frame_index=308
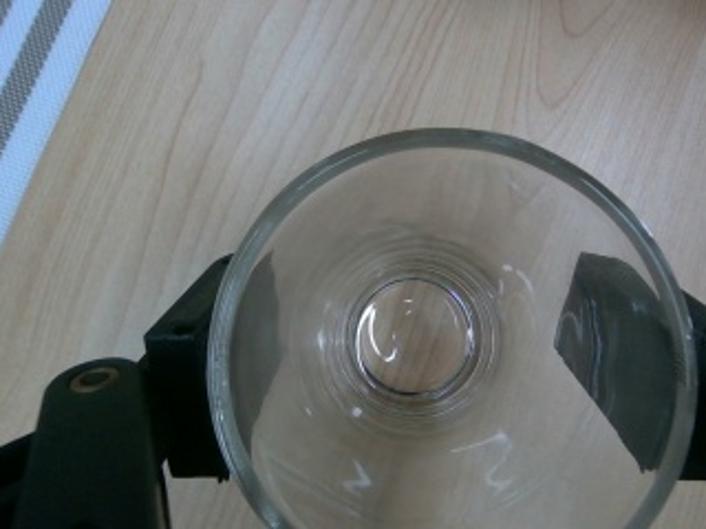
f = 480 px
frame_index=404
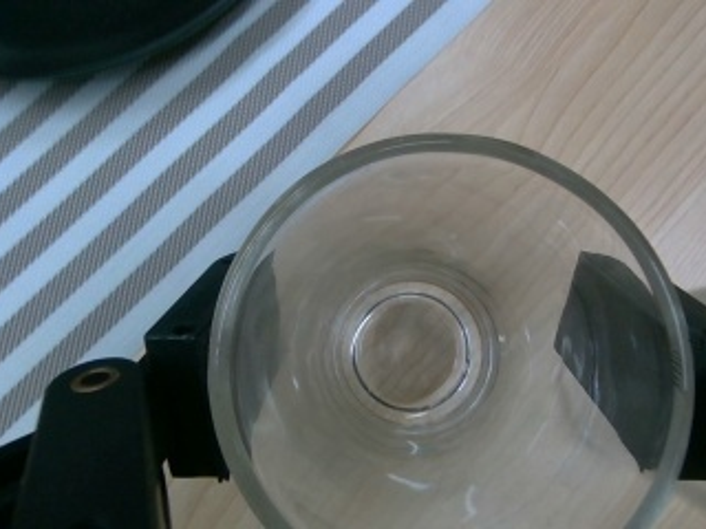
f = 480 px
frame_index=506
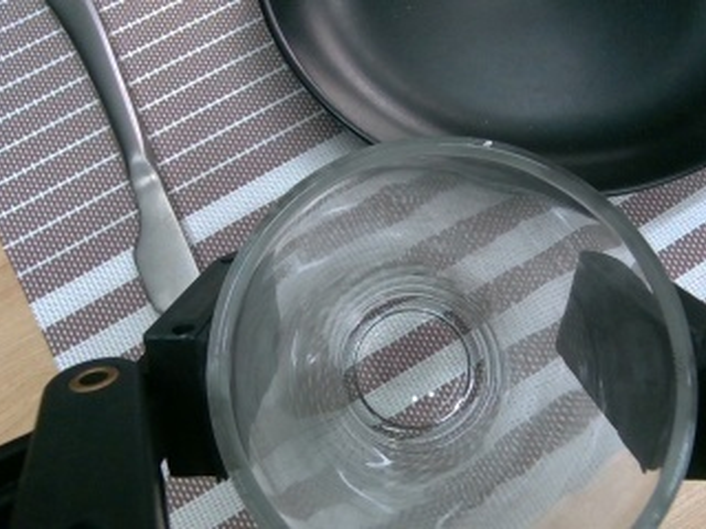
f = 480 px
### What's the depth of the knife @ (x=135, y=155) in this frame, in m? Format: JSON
{"value_m": 0.18}

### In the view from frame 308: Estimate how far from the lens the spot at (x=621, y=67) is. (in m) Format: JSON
{"value_m": 0.17}

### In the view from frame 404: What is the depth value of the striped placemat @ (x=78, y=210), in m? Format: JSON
{"value_m": 0.21}

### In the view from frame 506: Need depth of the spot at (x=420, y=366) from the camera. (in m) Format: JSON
{"value_m": 0.16}

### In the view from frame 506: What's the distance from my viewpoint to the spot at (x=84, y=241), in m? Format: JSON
{"value_m": 0.18}

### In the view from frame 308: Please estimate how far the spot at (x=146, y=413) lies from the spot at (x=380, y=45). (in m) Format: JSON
{"value_m": 0.16}

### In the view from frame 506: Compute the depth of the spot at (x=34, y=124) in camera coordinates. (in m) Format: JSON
{"value_m": 0.19}

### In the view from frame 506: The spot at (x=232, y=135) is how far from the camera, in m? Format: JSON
{"value_m": 0.19}

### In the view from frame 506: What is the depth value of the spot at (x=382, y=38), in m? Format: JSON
{"value_m": 0.18}

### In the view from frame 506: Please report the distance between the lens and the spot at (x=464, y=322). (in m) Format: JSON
{"value_m": 0.16}

